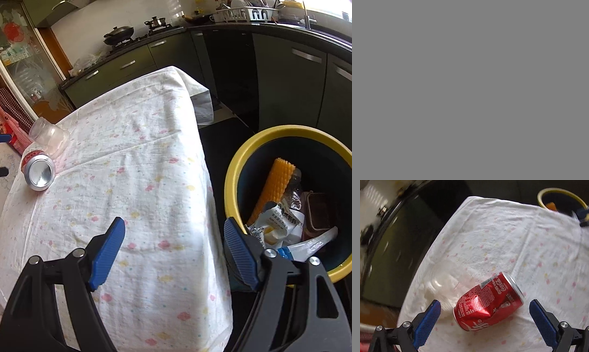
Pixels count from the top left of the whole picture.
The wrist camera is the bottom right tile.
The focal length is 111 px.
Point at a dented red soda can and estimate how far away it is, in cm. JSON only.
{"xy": [489, 303], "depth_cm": 15.6}
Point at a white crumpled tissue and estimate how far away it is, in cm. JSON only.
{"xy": [434, 294], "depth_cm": 22.0}
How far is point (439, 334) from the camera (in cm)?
22.4
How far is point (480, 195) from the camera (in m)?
0.778
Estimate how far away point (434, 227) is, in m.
1.448
